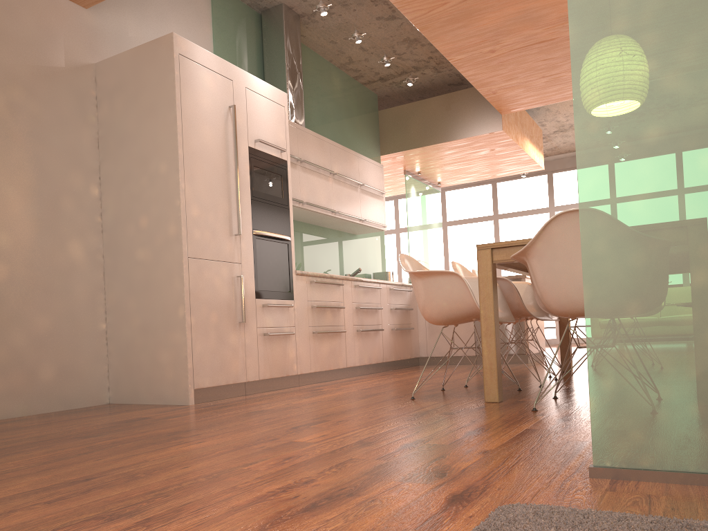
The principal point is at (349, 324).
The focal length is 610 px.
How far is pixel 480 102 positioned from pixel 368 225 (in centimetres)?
209

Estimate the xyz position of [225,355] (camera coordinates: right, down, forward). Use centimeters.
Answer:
(-81, 20, 398)

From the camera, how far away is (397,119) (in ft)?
25.0

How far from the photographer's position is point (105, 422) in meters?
3.08

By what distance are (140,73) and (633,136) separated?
333 centimetres

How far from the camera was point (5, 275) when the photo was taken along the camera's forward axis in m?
3.48

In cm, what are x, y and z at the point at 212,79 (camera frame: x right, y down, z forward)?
(-90, -161, 401)

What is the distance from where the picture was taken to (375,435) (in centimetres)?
229

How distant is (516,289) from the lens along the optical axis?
3.78 meters

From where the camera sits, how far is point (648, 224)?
56.9 inches

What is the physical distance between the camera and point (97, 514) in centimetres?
139

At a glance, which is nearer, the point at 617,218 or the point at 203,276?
the point at 617,218

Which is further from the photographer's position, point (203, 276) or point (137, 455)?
point (203, 276)

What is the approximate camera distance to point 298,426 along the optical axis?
8.52ft

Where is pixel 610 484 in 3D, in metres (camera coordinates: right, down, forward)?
(0.61, 0.38, 1.44)

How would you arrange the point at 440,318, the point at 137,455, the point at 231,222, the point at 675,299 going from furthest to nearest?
the point at 231,222 > the point at 440,318 > the point at 137,455 > the point at 675,299

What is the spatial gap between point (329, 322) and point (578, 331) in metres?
7.03

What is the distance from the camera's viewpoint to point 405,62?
6.85 meters

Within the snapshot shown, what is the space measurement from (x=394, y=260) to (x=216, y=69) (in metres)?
8.67

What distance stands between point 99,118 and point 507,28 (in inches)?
128

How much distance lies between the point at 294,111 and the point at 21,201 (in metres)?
2.74

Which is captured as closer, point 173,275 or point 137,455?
point 137,455

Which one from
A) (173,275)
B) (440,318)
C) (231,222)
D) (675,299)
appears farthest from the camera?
(231,222)
